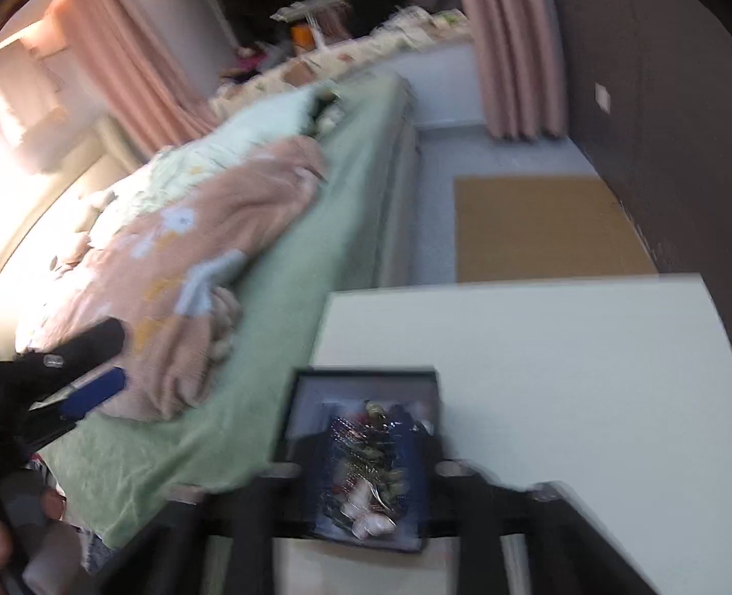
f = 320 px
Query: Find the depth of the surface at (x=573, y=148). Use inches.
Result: 47.1 in
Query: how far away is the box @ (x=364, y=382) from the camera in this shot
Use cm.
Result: 21.7 cm
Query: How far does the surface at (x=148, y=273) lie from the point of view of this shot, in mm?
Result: 394 mm
